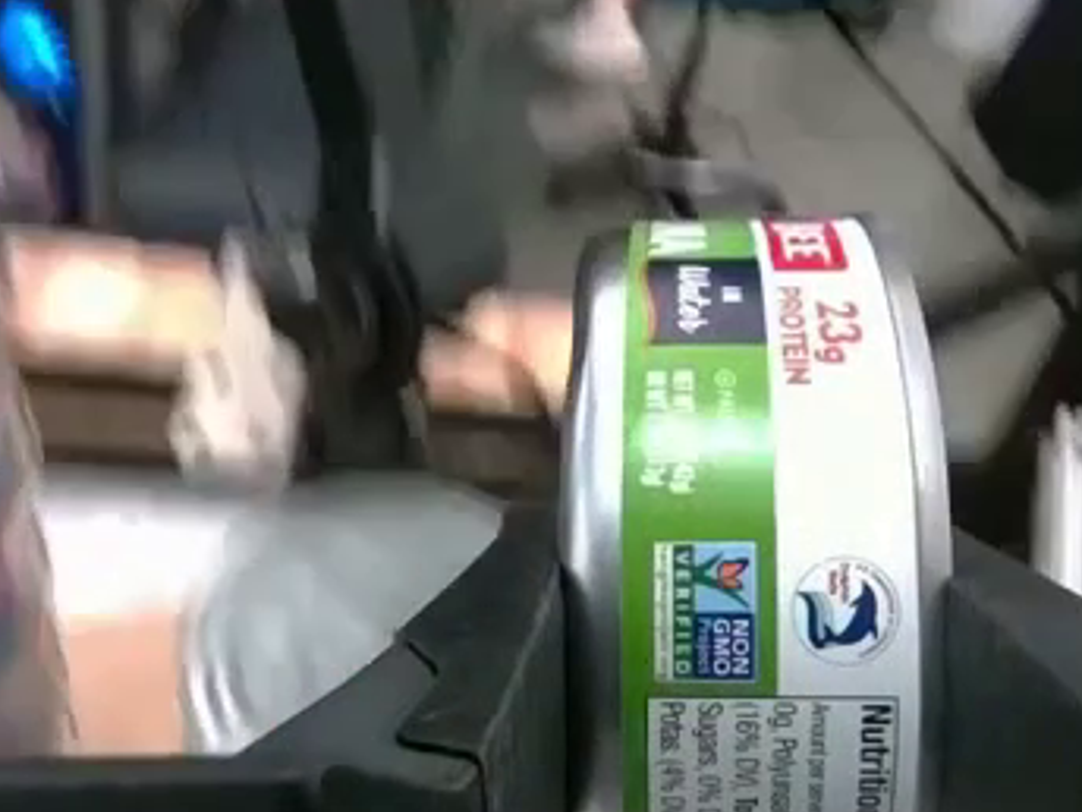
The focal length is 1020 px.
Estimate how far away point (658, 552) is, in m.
0.084
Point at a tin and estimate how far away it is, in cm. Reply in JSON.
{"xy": [753, 495], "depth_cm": 8.4}
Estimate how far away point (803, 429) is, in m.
0.086
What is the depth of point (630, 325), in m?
0.092
